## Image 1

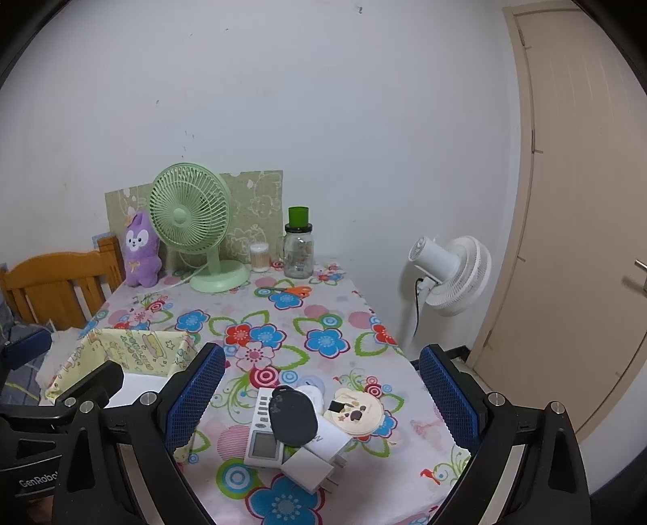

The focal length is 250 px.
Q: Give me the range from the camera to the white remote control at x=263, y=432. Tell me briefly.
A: 0.252 m.
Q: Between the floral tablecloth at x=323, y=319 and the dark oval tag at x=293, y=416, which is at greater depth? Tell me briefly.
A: Farther: the floral tablecloth
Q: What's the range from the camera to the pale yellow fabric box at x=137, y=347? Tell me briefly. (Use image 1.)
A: Looks like 0.290 m.
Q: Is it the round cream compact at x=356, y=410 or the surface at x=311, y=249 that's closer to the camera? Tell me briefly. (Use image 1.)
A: Closer: the round cream compact at x=356, y=410
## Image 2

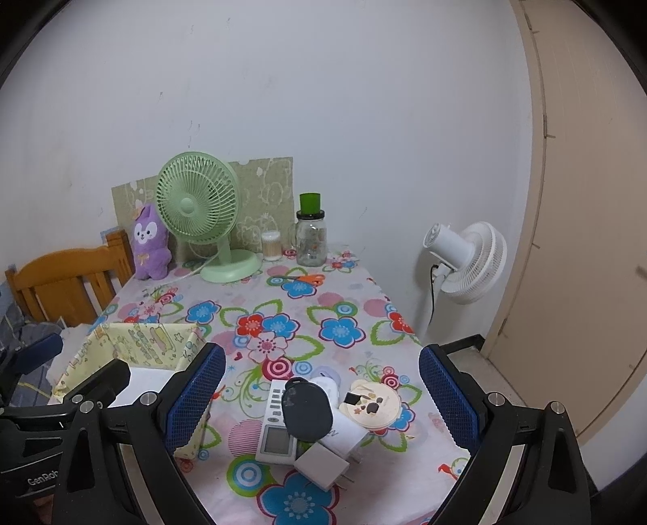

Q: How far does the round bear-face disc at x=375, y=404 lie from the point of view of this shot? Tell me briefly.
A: I'd say 0.285 m.
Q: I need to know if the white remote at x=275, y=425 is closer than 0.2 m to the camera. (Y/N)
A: N
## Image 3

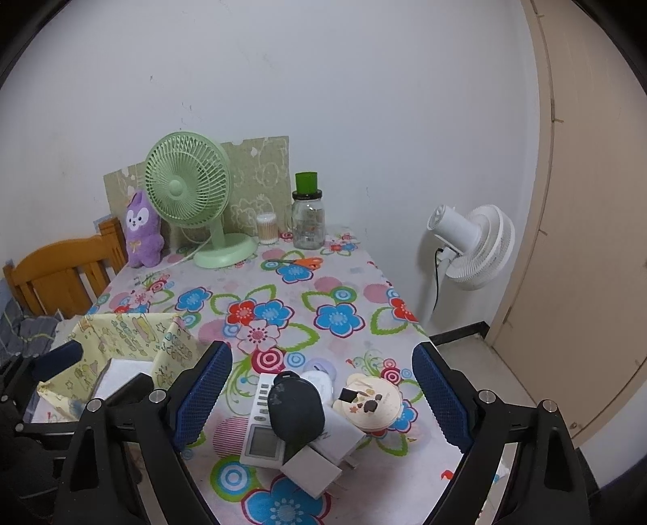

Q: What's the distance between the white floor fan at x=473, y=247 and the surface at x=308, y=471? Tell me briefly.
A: Somewhere around 0.705 m.
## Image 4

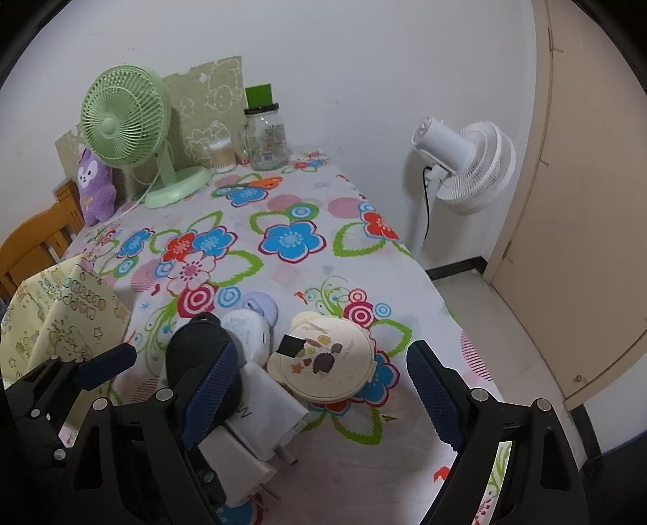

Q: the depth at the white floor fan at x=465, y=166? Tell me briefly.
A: Close to 0.508 m.
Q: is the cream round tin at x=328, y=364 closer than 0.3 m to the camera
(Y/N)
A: Y
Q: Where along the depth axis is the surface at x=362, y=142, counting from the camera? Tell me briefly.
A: Depth: 0.622 m.
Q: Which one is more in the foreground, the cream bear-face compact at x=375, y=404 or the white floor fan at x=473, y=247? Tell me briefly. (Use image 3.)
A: That's the cream bear-face compact.
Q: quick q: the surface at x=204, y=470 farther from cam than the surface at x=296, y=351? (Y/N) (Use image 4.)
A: N
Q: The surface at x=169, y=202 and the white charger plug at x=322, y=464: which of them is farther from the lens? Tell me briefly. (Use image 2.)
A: Looks like the surface at x=169, y=202.
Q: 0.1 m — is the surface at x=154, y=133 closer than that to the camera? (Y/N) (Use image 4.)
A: N
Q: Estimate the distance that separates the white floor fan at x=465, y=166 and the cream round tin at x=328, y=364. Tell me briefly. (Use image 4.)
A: 0.597 m
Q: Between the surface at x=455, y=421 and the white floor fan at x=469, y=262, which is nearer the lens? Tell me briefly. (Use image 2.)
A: That's the surface at x=455, y=421.
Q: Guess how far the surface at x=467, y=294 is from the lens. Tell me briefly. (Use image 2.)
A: About 0.663 m from the camera.
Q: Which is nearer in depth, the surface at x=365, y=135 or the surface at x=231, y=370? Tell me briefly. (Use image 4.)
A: The surface at x=231, y=370 is closer.
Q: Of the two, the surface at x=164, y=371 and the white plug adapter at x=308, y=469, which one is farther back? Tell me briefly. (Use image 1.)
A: The more distant is the surface at x=164, y=371.
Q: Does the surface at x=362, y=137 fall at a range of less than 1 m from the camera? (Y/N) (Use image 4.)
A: Y
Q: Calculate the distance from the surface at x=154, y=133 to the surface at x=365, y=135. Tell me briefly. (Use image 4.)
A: Estimated: 0.529 m.
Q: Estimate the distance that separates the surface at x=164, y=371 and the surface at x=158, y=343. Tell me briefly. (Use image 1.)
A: That's roughly 0.054 m.
